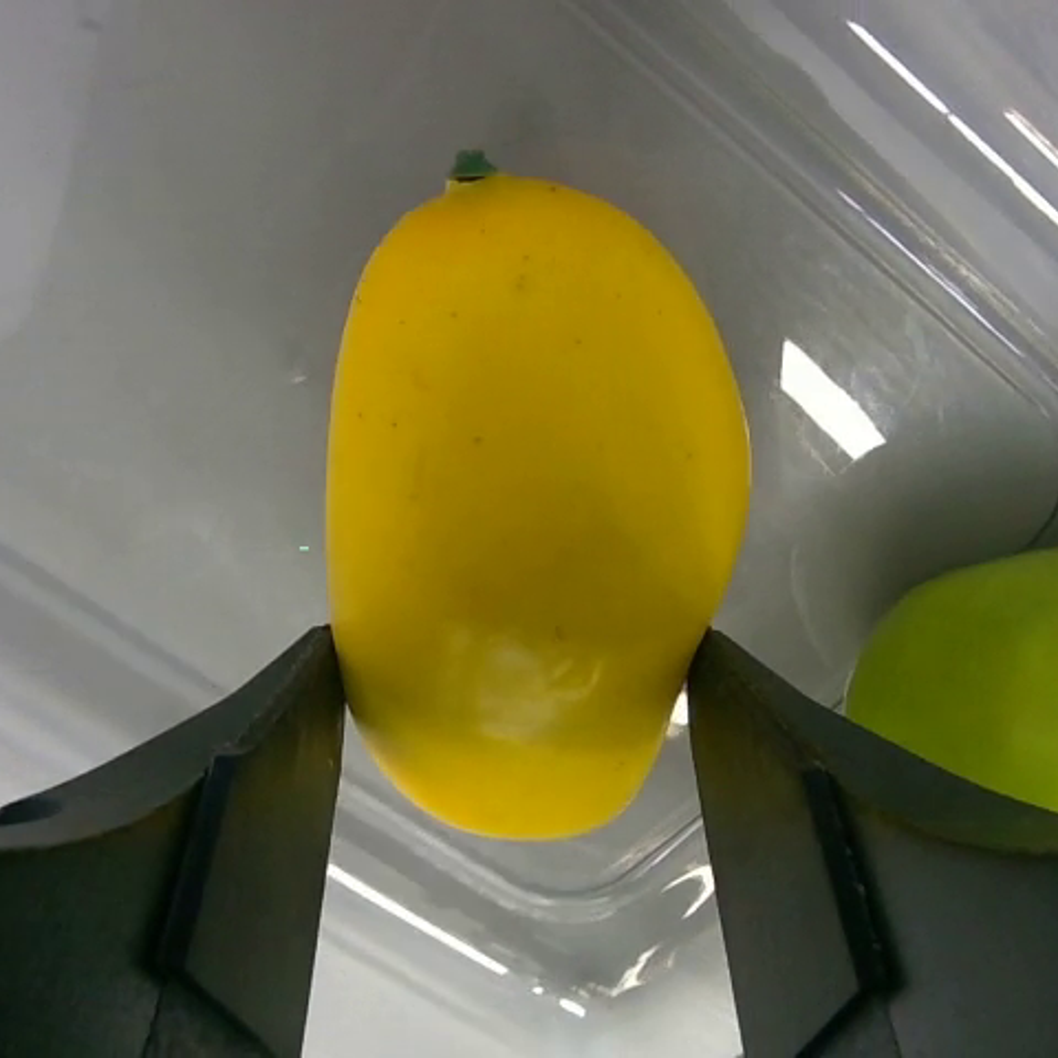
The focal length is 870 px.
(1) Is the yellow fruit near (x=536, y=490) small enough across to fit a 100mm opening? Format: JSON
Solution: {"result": true}
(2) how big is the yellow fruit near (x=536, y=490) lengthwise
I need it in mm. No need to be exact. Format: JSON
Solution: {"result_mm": 96}
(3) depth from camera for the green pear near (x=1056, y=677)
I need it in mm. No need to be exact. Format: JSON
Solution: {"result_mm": 130}
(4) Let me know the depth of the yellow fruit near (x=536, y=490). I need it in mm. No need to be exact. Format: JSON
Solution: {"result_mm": 111}
